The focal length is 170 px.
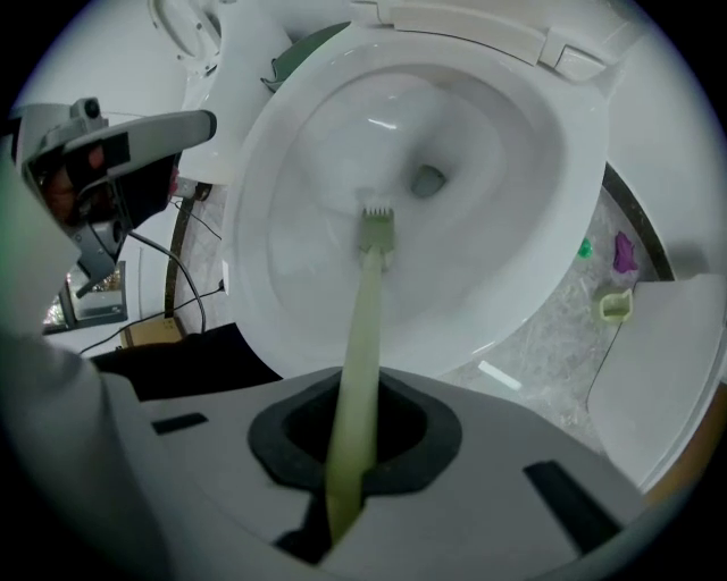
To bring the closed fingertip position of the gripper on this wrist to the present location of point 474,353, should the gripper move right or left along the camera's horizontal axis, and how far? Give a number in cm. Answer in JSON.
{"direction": "right", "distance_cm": 8.3}

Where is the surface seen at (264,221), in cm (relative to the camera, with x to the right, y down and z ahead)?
(-11.8, -7.5, 18.1)

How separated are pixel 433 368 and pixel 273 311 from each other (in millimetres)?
163

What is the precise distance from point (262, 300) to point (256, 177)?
140 mm

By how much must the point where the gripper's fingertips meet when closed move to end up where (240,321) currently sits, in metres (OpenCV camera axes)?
(-0.126, -0.014, 0.053)

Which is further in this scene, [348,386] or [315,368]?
[315,368]

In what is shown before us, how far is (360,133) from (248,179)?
0.200m

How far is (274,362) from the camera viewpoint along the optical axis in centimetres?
15.0

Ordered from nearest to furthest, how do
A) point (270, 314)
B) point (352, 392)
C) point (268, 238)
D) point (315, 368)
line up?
1. point (352, 392)
2. point (315, 368)
3. point (270, 314)
4. point (268, 238)

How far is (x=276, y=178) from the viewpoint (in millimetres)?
179

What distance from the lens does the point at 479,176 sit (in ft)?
0.720

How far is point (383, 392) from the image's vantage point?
0.077 m

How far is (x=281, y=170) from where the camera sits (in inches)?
7.11

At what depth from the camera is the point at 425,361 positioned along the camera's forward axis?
0.112m

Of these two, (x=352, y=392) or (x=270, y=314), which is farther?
(x=270, y=314)

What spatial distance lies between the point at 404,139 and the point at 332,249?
10.13 inches

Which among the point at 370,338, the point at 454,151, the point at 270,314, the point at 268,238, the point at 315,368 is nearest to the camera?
the point at 370,338

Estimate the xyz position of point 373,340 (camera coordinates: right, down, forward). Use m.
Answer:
(0.006, 0.034, 0.101)

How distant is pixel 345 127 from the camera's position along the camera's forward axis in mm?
213

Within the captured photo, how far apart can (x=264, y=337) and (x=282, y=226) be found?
5.68 inches

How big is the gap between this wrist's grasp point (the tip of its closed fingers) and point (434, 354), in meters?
0.057

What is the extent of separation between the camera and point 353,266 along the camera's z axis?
27.2 centimetres

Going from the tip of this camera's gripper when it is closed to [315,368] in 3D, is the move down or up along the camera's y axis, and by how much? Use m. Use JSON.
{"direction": "down", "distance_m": 0.022}

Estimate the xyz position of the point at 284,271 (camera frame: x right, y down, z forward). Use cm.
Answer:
(-11.0, -1.9, 22.7)

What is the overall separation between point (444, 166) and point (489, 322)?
1.107 feet

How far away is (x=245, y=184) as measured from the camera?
0.500ft
